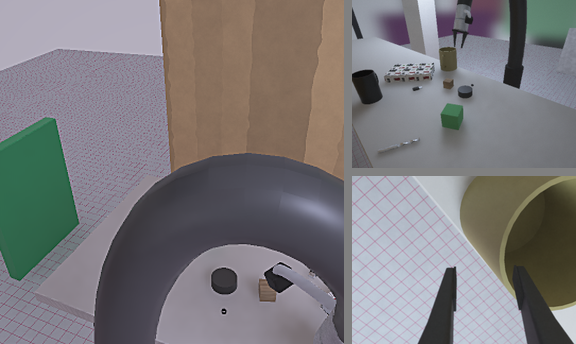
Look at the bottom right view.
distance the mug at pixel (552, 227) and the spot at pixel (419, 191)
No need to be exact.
Approximately 884 mm.
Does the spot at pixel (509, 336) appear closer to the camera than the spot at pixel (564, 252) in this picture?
No.
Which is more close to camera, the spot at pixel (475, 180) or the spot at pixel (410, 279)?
The spot at pixel (475, 180).
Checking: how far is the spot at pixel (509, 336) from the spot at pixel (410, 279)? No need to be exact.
Approximately 695 mm.
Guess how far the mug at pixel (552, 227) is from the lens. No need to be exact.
Approximately 237 mm.
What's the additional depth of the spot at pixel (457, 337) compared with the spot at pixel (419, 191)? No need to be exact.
Approximately 348 mm.
